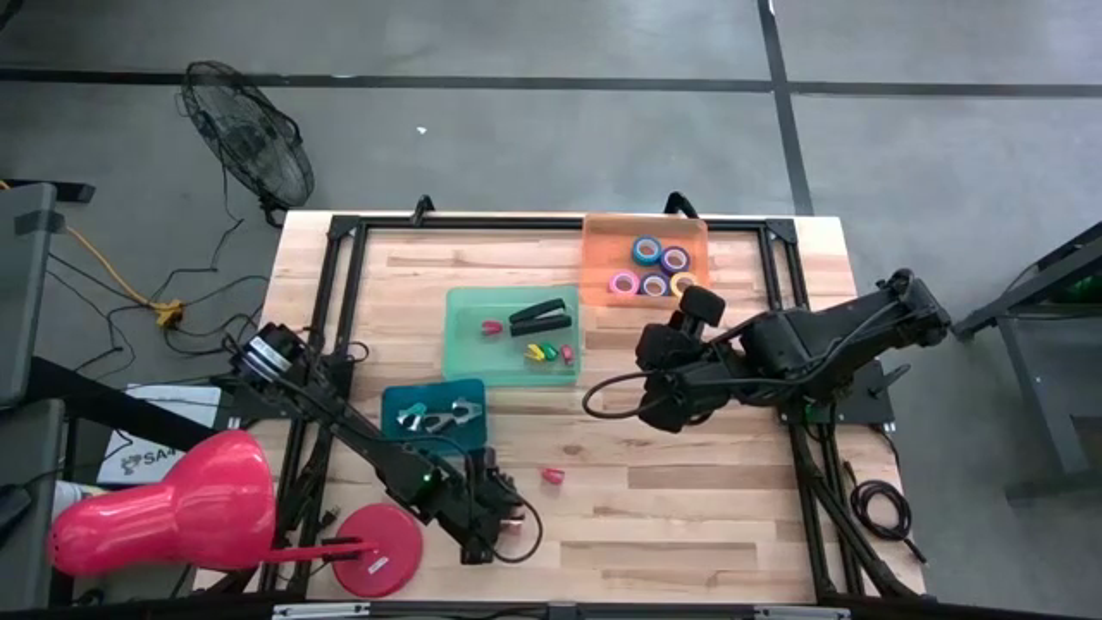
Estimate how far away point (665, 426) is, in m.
0.701
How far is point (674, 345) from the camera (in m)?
0.660
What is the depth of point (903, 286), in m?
0.610
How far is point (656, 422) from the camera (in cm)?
69.3
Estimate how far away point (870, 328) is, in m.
0.580
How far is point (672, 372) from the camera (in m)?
0.582
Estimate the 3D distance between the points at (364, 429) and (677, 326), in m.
0.423
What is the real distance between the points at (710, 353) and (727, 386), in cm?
7.0
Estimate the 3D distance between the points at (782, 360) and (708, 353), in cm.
11.2
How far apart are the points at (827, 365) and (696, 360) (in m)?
0.344
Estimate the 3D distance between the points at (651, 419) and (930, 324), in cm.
33.9
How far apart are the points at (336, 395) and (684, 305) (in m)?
0.447
